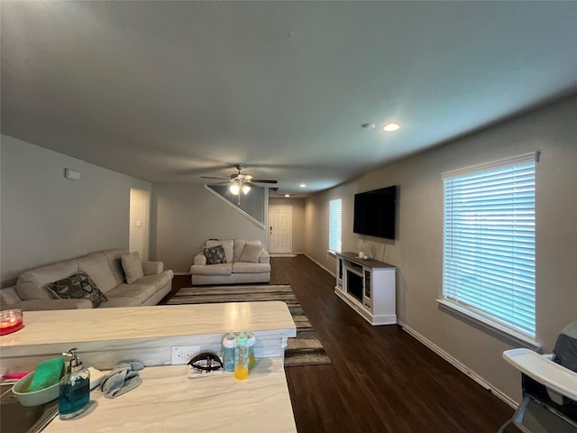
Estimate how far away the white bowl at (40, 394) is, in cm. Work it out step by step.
Opposite edges: (11, 389), (59, 389)
Actual span ≈ 16.9 cm
Span in the image = 59 - 11 = 48 px
Focal length ≈ 230 px
Distance from the camera = focal length * actual span / span in the image = 230 * 16.9 / 48 = 81.0 cm
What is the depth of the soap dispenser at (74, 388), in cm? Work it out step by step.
Opposite edges: (75, 348), (72, 418)
Actual span ≈ 23.5 cm
Span in the image = sqrt((75 - 72)^2 + (418 - 348)^2) = 70 px
Distance from the camera = focal length * actual span / span in the image = 230 * 23.5 / 70 = 77.2 cm
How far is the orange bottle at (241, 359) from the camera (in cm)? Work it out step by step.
Opposite edges: (242, 332), (241, 380)
Actual span ≈ 19.7 cm
Span in the image = sqrt((242 - 241)^2 + (380 - 332)^2) = 48 px
Distance from the camera = focal length * actual span / span in the image = 230 * 19.7 / 48 = 94.4 cm
